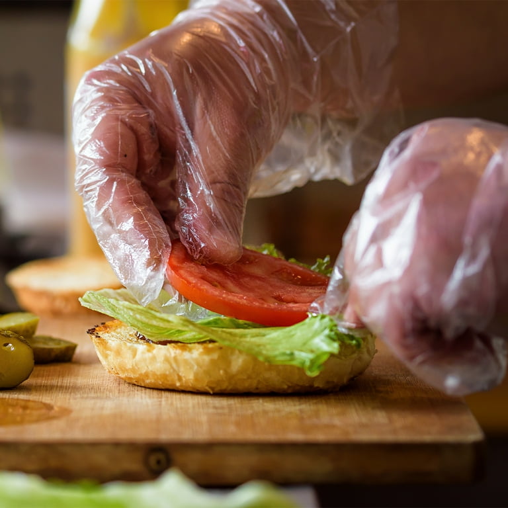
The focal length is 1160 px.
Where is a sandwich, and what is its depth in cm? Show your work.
Location: (231, 329)
Edge pixels: (88, 331), (372, 335)
Apparent size = sqrt((372 - 88)**2 + (335 - 331)**2) = 284 px
Physical size ~ 11.3 cm
Distance = focal length * physical size / apparent size = 1160 * 11.3 / 284 = 46.2 cm
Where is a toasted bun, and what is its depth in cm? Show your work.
Location: (213, 365)
Edge pixels: (98, 355), (360, 373)
Apparent size = sqrt((360 - 98)**2 + (373 - 355)**2) = 263 px
Physical size ~ 10.3 cm
Distance = focal length * physical size / apparent size = 1160 * 10.3 / 263 = 45.4 cm
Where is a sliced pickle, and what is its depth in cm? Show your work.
Location: (51, 348)
Edge pixels: (26, 341), (73, 352)
Apparent size = sqrt((73 - 26)**2 + (352 - 341)**2) = 48 px
Physical size ~ 2.2 cm
Distance = focal length * physical size / apparent size = 1160 * 2.2 / 48 = 53.2 cm
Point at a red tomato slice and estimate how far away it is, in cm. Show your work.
Location: (247, 286)
Edge pixels: (167, 273), (323, 293)
Apparent size = sqrt((323 - 167)**2 + (293 - 273)**2) = 157 px
Physical size ~ 6.4 cm
Distance = focal length * physical size / apparent size = 1160 * 6.4 / 157 = 47.3 cm
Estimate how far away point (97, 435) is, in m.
0.403
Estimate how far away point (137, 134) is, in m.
0.501
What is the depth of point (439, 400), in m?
0.444
